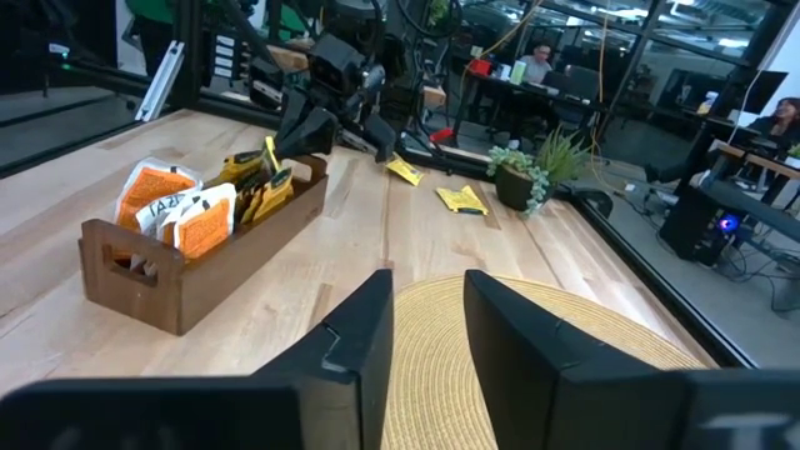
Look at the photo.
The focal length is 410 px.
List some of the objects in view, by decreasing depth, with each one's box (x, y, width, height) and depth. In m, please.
black office chair: [554, 66, 46, 66], 3.951 m
black monitor: [736, 71, 52, 43], 3.268 m
black computer tower: [659, 188, 86, 78], 3.055 m
green potted plant: [786, 144, 14, 25], 2.963 m
green potted plant: [488, 129, 100, 87], 0.625 m
yellow packet: [436, 185, 53, 30], 0.623 m
yellow packet: [252, 168, 42, 53], 0.381 m
orange and white packet: [172, 182, 64, 78], 0.287 m
orange and white packet: [114, 158, 88, 74], 0.282 m
round woven placemat: [382, 276, 320, 174], 0.278 m
brown wooden box: [79, 156, 249, 179], 0.264 m

